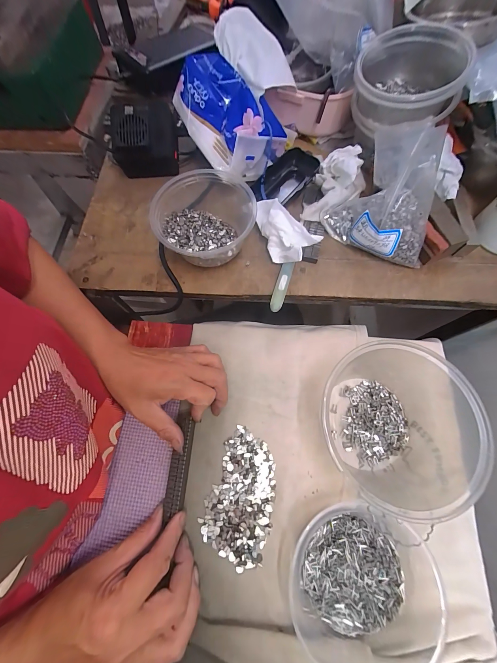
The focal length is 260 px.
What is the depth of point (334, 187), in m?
0.300
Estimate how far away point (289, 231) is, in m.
0.288
